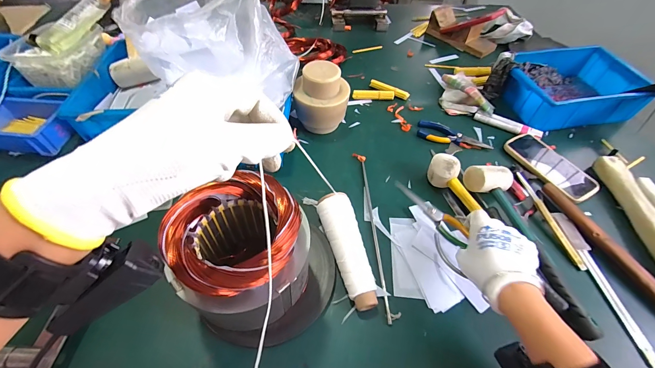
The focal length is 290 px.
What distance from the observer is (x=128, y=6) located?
451 millimetres

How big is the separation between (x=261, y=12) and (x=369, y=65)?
0.400m

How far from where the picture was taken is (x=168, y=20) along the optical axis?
39.9 cm

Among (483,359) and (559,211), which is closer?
(483,359)

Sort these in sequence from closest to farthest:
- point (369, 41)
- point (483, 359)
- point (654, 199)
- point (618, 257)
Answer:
point (483, 359)
point (618, 257)
point (654, 199)
point (369, 41)

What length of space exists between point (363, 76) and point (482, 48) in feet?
1.249

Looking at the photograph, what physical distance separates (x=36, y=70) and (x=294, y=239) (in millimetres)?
640

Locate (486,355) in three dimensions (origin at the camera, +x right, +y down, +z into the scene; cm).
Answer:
(20.9, 22.4, 38.5)

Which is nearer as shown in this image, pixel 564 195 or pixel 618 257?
pixel 618 257

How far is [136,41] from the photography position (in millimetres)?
421

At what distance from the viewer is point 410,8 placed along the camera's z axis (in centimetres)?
107.5

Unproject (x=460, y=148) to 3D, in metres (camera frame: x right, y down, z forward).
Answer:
(0.272, -0.073, 0.598)

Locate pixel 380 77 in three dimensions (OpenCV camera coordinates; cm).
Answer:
(14.3, -28.6, 78.6)

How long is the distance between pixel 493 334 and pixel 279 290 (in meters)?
0.309

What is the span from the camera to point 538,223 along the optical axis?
509 millimetres

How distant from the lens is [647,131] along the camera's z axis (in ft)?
4.075

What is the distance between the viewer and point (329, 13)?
0.921 metres

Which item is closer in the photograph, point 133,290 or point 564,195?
point 133,290

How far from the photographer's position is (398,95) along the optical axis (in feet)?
2.317

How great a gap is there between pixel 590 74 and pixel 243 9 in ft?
2.895

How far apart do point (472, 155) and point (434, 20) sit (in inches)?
21.24

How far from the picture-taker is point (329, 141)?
612 millimetres

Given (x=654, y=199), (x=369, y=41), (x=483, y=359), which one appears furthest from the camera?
(x=369, y=41)
